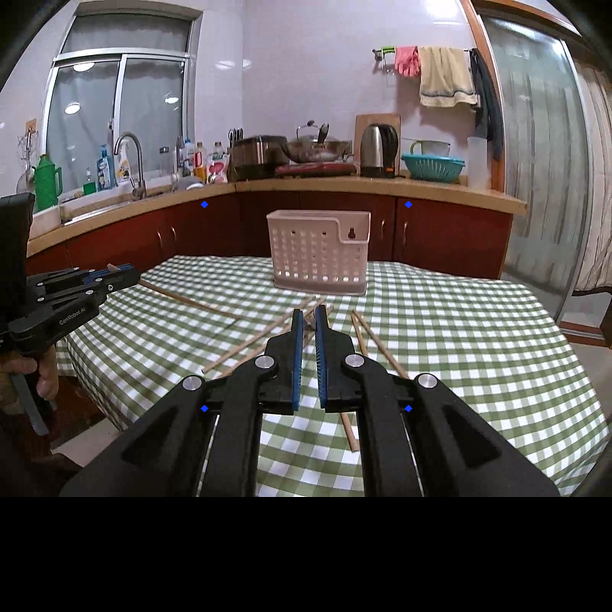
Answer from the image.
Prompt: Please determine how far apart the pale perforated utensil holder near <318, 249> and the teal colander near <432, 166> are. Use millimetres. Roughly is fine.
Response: 700

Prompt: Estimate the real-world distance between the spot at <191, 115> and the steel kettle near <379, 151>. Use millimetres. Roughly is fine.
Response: 1305

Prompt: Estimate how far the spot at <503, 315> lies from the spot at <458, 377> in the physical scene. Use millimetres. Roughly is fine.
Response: 201

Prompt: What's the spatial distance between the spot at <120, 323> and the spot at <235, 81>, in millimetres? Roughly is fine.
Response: 1864

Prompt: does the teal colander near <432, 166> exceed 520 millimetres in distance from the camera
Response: yes

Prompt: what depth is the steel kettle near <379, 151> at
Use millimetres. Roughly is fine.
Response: 818

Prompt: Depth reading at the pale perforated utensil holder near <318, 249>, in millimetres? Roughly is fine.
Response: 409

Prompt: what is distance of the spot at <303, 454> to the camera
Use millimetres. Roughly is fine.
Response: 158

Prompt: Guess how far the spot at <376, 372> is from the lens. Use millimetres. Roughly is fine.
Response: 65

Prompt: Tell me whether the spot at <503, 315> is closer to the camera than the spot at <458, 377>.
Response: no

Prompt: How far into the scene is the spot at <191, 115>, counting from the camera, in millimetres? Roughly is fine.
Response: 1256

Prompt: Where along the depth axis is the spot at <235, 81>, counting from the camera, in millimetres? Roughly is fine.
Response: 1393

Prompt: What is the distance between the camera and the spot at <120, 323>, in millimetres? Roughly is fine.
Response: 331

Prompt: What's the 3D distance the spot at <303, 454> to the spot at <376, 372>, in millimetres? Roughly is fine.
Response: 174

